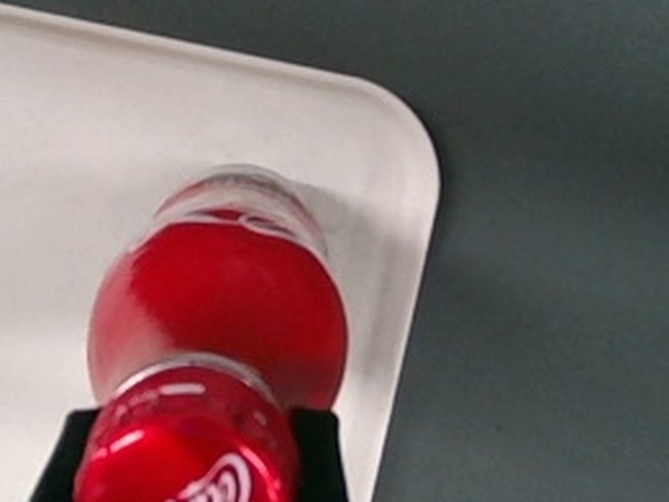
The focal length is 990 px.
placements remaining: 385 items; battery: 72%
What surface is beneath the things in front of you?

A white tray on a dark grey surface

Is point (247, 390) farther from the camera than point (14, 298), or is it the other way around?

Probably point (14, 298).

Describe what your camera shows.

A shiny red can-like object with white lettering sits between dark gripper fingers, in front of a rounded red and clear object on a white tray with a rounded corner.

Work out how far the spot at (216, 311) is from the camera's viewpoint.

About 16.3 cm from the camera.

Calculate the distance from point (475, 500) to the spot at (216, 311).

approx 20.1 cm

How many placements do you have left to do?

385 items

Compute the depth of point (611, 472) in camera coordinates.

I'd estimate 34.2 cm.

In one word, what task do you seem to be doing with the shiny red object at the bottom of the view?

Stacking

